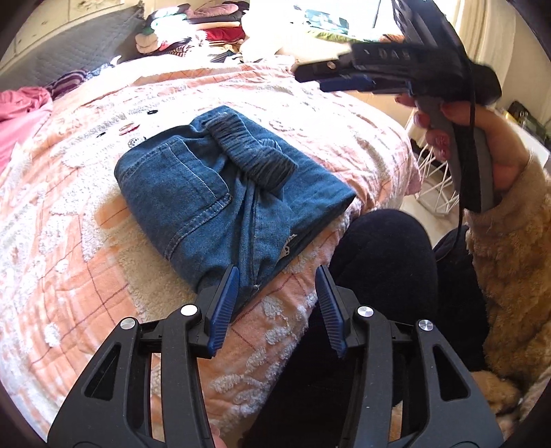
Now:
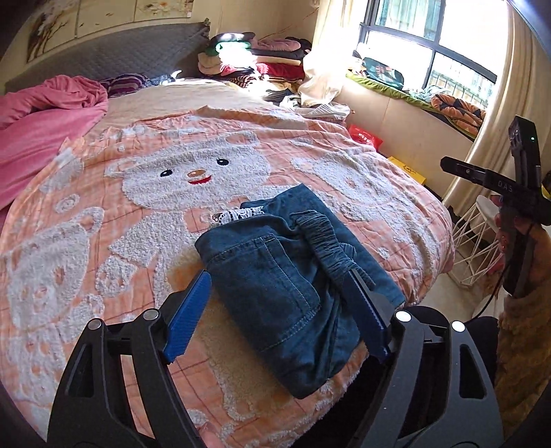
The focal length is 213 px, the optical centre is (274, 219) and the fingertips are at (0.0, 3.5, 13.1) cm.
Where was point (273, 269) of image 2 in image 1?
[174, 165]
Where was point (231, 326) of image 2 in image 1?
[147, 244]
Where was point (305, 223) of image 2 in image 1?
[211, 122]
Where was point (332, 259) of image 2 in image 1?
[241, 147]
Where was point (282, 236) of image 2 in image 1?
[189, 138]
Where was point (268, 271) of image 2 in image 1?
[169, 168]
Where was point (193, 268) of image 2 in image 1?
[116, 201]
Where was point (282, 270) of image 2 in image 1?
[184, 164]
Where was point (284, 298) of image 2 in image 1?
[183, 188]
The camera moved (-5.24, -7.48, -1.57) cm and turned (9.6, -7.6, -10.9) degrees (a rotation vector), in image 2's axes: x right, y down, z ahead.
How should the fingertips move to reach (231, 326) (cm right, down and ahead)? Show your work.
Same point in image 1: (147, 244)
Lens distortion: too large to triangulate
Depth by eye ≈ 18.9 cm
Right of the camera ≈ -4.3 cm
Down from the camera ≈ 10.6 cm
Offset = (right, down, depth) - fingertips = (-4.3, 10.6, 18.9) - (0.0, 3.5, 13.1) = (-4.3, 7.1, 5.8) cm
If I closed now, would that point be between the fingertips? no
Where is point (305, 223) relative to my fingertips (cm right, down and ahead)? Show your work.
Same point in image 1: (211, 122)
Lens distortion: too large to triangulate
Depth by eye ≈ 22.1 cm
Right of the camera = (x - centre x) × depth / focal length = (305 - 274) × 22.1 / 213 = 3.2 cm
Down from the camera = (y - centre y) × depth / focal length = (223 - 219) × 22.1 / 213 = 0.4 cm
Offset = (right, down, depth) - fingertips = (3.2, 0.4, 22.1) - (0.0, 3.5, 13.1) = (3.2, -3.1, 9.0) cm
If I closed now, would that point be between the fingertips? no
